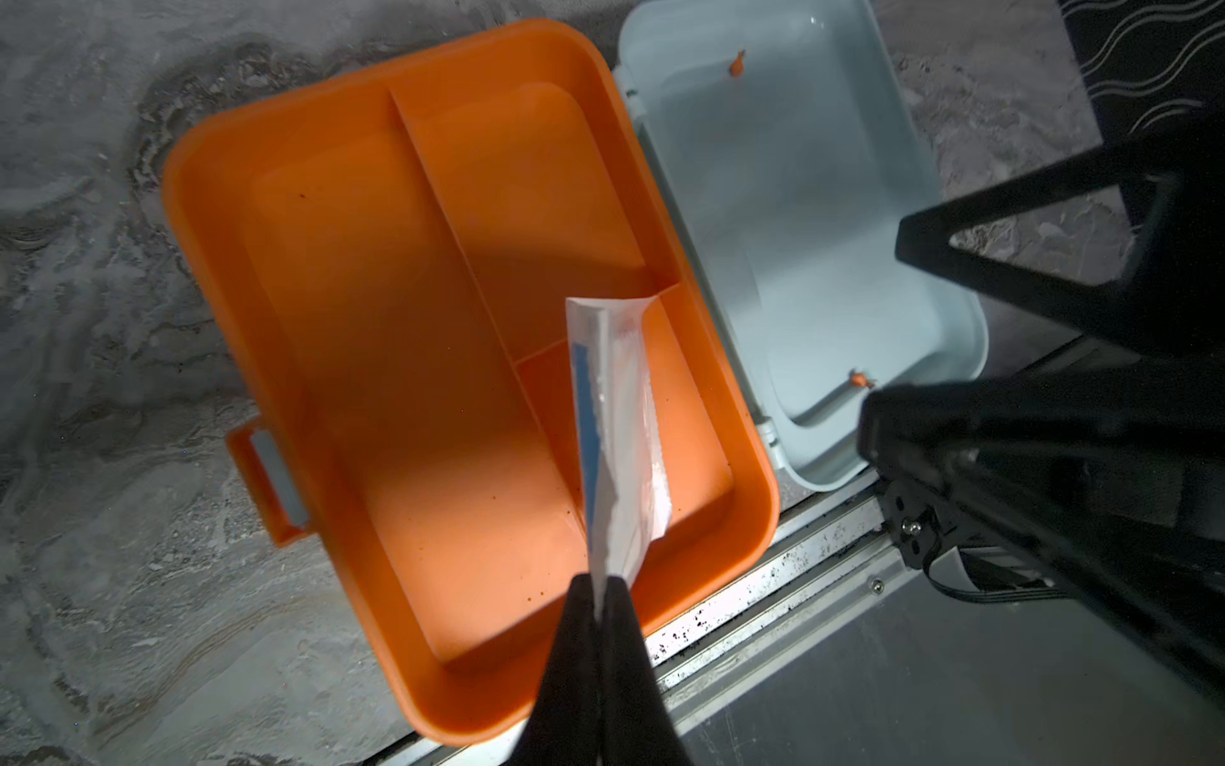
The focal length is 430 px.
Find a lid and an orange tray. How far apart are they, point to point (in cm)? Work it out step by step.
Lid: at (788, 157), depth: about 22.9 cm
Orange tray: at (397, 209), depth: about 17.2 cm
Offset in the image plane: about 18.7 cm
Depth offset = 22.9 - 17.2 = 5.7 cm
Total distance = sqrt(offset in the image plane^2 + depth offset^2) = sqrt(18.7^2 + 5.7^2) = 19.5 cm
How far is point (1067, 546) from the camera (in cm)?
8.0
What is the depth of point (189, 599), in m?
0.24
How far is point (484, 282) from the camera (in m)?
0.18
